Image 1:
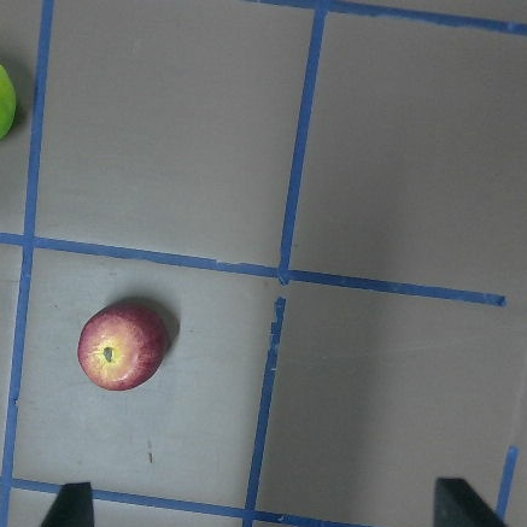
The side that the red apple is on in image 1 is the left.
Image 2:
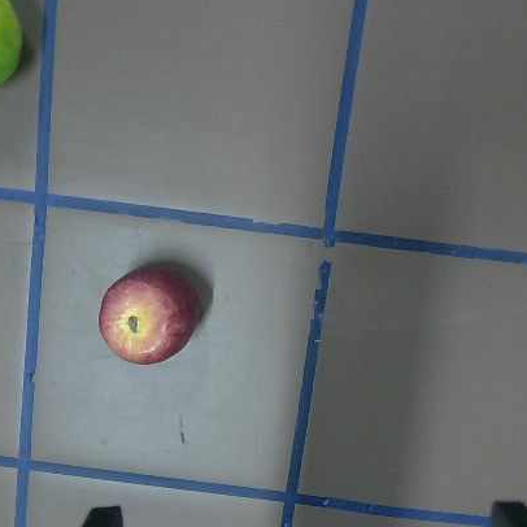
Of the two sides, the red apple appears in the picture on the left.
